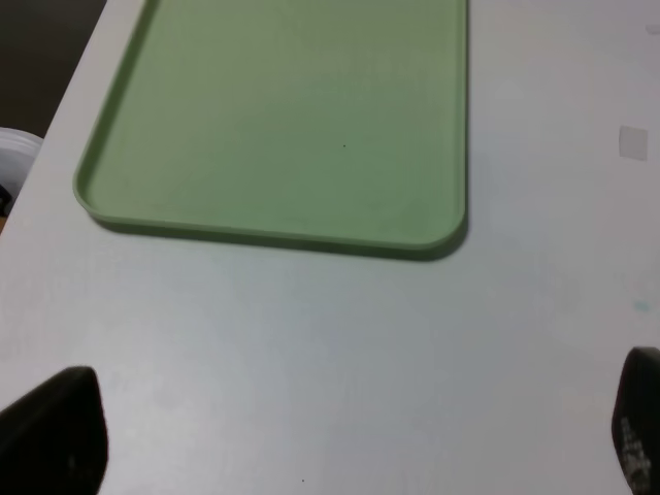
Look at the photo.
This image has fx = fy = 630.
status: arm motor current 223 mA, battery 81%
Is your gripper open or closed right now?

It's open.

What's the range from the camera to the tray at 289,114, in metres? Format: JSON

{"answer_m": 0.469}

Which object lies further away from the lens, the spot at pixel 401,167 or the spot at pixel 531,432? Format: JSON

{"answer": "spot at pixel 401,167"}

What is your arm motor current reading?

223 mA

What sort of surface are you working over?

It's a smooth, pale tabletop with a few small marks on it.

closer to camera: the spot at pixel 390,208 or the spot at pixel 572,393? Format: JSON

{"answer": "spot at pixel 572,393"}

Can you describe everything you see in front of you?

I'm looking down at a pale surface with an empty green tray towards the top of my view. Two dark gripper fingers show at the lower left and right edges, and there's a small greyish square patch near the right side. At the far left, past the edge of the surface, part of something whitish and rounded is visible.

Tell which is farther away: the spot at pixel 598,377 or the spot at pixel 114,176. Format: JSON

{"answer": "spot at pixel 114,176"}

